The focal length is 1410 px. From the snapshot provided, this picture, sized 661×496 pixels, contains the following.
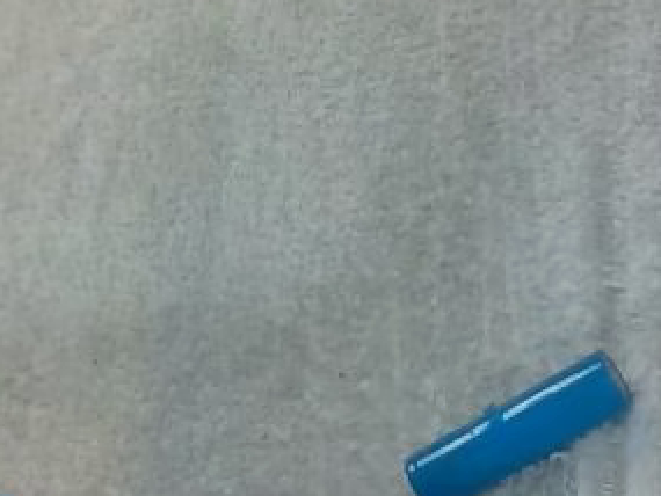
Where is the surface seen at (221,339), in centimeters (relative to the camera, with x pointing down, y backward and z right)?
(3.0, -46.2, -3.6)

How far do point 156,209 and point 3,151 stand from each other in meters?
0.083

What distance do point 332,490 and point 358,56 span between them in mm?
153

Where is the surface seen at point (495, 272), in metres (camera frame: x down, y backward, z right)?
(0.007, -0.425, 0.050)

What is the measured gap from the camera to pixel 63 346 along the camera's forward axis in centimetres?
49.2

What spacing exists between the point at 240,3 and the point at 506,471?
0.219 m

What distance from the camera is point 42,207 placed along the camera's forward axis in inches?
20.70

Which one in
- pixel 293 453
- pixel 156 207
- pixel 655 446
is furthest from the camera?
pixel 156 207

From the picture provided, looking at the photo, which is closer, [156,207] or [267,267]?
[267,267]

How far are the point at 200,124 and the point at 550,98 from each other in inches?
5.18

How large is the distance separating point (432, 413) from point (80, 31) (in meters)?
0.231

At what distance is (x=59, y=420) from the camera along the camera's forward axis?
1.570 feet

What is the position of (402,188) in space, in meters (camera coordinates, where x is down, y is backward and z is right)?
(-0.019, -0.454, 0.023)

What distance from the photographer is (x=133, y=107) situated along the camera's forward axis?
0.526 metres

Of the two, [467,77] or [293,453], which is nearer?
[293,453]

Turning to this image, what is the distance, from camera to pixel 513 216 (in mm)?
430

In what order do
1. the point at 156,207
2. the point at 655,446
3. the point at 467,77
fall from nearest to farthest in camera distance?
the point at 655,446
the point at 467,77
the point at 156,207

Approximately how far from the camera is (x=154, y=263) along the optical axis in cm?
48.9

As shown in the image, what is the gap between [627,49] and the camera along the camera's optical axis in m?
0.437

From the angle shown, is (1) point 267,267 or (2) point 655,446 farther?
(1) point 267,267

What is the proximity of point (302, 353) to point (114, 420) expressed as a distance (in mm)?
71

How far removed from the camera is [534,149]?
437 mm

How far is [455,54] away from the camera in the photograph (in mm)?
467
